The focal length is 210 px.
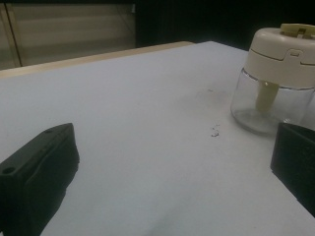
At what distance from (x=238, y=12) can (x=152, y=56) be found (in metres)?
0.52

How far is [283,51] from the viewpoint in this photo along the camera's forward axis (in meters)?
0.22

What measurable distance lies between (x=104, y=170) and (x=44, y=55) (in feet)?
4.65

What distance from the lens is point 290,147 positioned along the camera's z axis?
0.08 metres

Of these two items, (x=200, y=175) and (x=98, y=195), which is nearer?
(x=98, y=195)

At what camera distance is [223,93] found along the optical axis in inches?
14.47

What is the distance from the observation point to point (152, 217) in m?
0.17

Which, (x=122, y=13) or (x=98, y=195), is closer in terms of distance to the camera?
(x=98, y=195)

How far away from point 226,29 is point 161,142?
2.595 feet

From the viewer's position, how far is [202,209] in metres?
0.17

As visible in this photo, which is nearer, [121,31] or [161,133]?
[161,133]

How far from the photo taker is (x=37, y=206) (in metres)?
0.06

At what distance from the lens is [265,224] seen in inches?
6.69

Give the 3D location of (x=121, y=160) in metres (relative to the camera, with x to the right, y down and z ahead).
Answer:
(-0.036, 0.043, 0.214)

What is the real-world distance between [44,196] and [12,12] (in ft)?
4.72

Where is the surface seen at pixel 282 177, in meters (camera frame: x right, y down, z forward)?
(0.049, 0.023, 0.085)

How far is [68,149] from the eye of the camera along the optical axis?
0.08 metres
